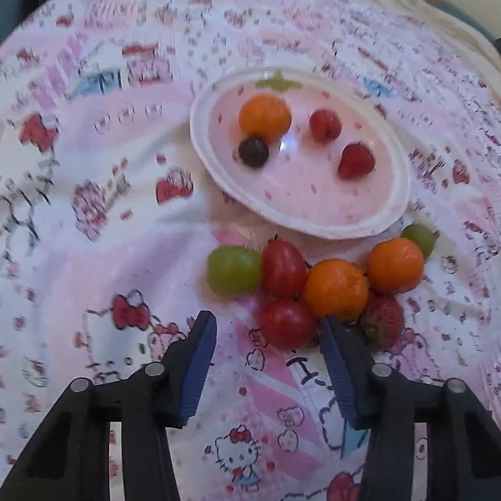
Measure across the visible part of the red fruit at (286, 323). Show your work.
Actual size ≈ 2.9 cm
Endpoints: (286, 299), (286, 350)
Size in pixels = 350 - 299 = 51 px
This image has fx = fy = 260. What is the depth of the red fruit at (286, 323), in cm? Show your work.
Distance from the camera = focal length * actual size / size in pixels = 260 * 2.9 / 51 = 14.8 cm
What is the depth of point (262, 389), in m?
0.137
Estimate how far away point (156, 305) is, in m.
0.139
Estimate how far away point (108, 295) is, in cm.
12.4
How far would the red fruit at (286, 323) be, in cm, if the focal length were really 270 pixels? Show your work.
Distance from the camera = focal length * actual size / size in pixels = 270 * 2.9 / 51 = 15.4 cm
